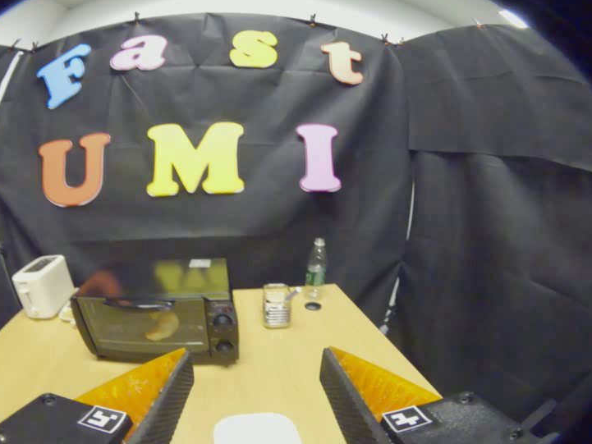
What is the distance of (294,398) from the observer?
40.5 centimetres

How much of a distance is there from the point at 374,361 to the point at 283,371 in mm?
225

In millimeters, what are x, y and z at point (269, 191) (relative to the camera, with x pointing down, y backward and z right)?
(-132, -993, -97)

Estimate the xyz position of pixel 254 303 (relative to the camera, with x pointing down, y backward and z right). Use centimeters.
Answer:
(29.4, -79.3, -13.0)

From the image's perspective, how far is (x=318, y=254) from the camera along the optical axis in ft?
2.78

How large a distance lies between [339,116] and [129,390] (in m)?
1.17

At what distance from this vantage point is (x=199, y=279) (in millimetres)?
530

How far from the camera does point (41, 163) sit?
59.6 cm

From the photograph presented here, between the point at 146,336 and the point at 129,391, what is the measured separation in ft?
1.55

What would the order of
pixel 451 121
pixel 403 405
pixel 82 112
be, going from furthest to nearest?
pixel 451 121
pixel 82 112
pixel 403 405

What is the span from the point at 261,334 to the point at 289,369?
15.5cm

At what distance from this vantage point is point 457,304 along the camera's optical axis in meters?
0.87

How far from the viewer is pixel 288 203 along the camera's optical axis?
1017 millimetres

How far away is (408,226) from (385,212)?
167 millimetres

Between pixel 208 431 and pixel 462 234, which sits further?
pixel 462 234

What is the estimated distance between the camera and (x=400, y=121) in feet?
3.69

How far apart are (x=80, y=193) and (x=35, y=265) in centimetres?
34.6

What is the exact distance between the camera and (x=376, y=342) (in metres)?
0.61

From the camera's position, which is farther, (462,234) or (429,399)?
(462,234)

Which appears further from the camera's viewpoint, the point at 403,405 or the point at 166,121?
the point at 166,121

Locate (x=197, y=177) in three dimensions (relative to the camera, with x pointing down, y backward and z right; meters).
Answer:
(-0.194, -0.911, -0.356)

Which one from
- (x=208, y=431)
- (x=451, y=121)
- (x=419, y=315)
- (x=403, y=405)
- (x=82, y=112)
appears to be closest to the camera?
(x=403, y=405)

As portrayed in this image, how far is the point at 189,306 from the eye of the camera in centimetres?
44.8
